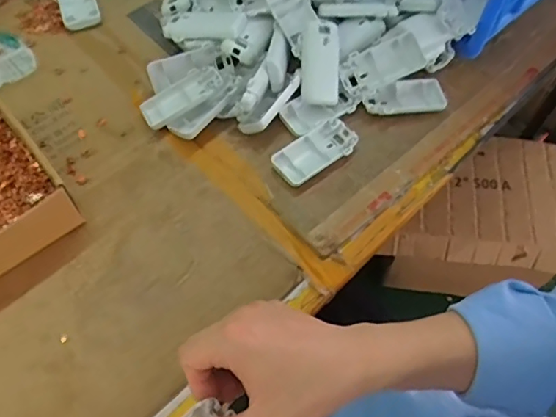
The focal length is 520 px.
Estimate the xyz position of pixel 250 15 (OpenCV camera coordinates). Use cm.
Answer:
(-3.1, -21.6, 58.1)

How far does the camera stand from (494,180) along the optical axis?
3.471ft

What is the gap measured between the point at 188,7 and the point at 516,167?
2.551 ft

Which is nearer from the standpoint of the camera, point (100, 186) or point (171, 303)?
point (171, 303)

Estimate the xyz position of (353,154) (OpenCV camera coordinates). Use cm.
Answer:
(8.1, -5.8, 55.8)

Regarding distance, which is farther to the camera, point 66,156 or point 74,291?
point 66,156

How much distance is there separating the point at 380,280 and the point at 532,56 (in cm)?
74.1

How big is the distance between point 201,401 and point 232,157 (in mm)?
278

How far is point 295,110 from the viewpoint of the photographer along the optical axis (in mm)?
581

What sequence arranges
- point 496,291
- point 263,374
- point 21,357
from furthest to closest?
point 21,357
point 496,291
point 263,374

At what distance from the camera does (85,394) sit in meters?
0.450

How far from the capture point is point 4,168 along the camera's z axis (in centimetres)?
51.5

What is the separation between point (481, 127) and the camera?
592mm

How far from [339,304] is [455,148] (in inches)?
32.83

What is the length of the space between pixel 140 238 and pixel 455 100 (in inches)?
15.15

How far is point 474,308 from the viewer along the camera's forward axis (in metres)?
0.378

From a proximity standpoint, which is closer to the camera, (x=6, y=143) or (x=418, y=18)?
(x=6, y=143)

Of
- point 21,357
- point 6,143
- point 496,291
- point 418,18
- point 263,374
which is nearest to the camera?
point 263,374

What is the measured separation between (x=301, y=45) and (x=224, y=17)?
93 millimetres

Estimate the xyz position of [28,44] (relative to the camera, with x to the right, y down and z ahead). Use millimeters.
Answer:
(-300, -197, 622)

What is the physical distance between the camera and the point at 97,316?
0.480m

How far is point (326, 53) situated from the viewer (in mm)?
571

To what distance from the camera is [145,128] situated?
0.569 m
